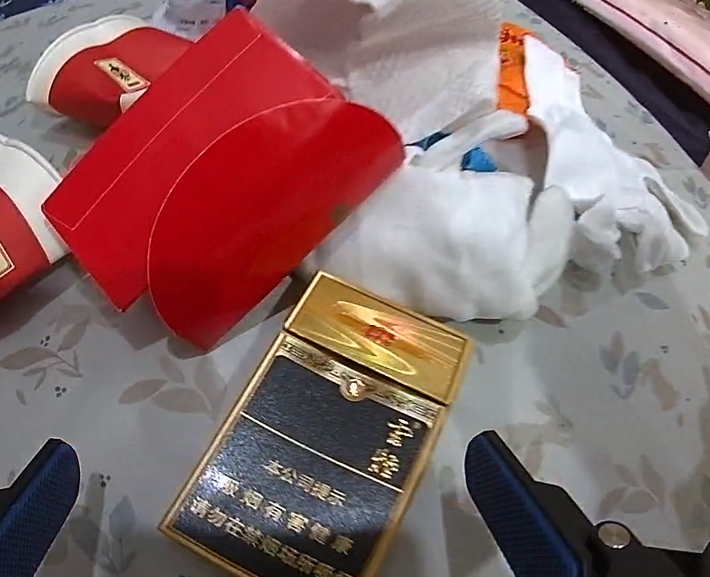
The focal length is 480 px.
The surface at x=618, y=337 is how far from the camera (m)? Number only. 0.17
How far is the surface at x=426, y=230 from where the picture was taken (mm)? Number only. 147
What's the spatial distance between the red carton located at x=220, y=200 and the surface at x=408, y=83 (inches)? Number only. 3
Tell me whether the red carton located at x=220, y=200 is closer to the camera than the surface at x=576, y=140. Yes
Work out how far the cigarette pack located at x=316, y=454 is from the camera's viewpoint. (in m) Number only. 0.12
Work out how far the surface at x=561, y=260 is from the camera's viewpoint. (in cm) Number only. 15
